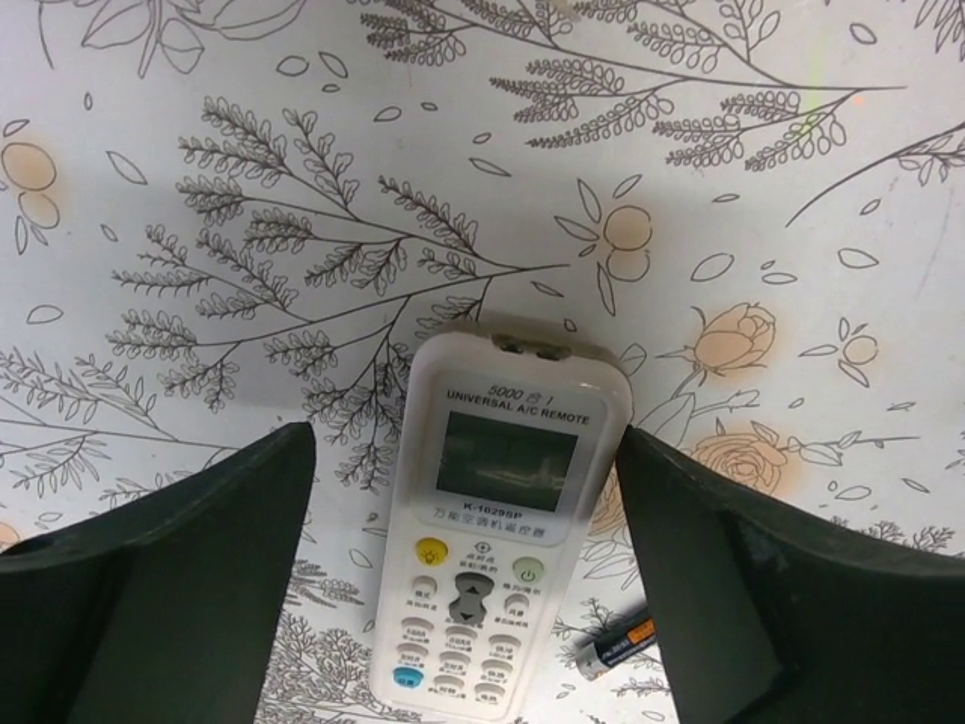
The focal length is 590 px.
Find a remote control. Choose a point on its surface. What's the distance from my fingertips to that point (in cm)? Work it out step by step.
Where the fingertips would meet: at (465, 439), depth ≈ 14.9 cm
Remote control: at (514, 423), depth ≈ 13.1 cm
Forward = object depth - fingertip depth = 13.1 - 14.9 = -1.8 cm
Right of the fingertips ≈ 1.1 cm
Down from the fingertips ≈ -0.6 cm
Straight-line distance = sqrt(forward^2 + right^2 + down^2) = sqrt((-1.8)^2 + 1.1^2 + (-0.6)^2) = 2.2 cm
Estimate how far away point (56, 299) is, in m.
0.154
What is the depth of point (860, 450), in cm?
15.1
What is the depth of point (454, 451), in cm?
13.6
